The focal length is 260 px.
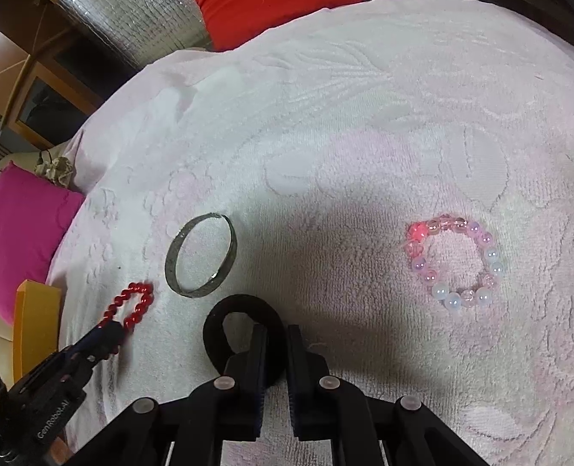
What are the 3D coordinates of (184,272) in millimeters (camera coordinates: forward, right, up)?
(176, -74, -28)

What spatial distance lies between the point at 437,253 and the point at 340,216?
0.055 metres

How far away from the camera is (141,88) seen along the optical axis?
1.432 feet

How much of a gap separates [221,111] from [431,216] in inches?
9.75

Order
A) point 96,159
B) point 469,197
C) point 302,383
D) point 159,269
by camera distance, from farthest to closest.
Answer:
point 96,159
point 159,269
point 469,197
point 302,383

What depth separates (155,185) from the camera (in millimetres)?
255

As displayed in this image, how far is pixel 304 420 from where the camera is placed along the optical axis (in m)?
0.063

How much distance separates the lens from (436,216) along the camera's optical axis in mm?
117

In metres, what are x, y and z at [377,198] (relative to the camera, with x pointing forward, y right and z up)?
(0.135, 0.049, 0.019)

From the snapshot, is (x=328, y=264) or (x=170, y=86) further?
(x=170, y=86)

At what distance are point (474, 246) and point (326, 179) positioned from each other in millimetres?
92

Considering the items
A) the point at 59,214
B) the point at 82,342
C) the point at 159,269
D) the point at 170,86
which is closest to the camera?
the point at 82,342

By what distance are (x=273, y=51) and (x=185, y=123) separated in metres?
0.163

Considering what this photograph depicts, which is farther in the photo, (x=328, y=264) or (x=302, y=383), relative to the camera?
(x=328, y=264)

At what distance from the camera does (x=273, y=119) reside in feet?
0.678

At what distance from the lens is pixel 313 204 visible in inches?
5.95

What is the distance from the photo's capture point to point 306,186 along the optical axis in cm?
15.9

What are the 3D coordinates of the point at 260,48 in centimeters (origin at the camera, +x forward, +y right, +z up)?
(34.5, -3.7, 29.9)

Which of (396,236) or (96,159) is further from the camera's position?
(96,159)

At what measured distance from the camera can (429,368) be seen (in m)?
0.088

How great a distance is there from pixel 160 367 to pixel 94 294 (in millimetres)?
167

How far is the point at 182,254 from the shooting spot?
0.186 metres

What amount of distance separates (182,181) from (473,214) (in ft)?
0.743
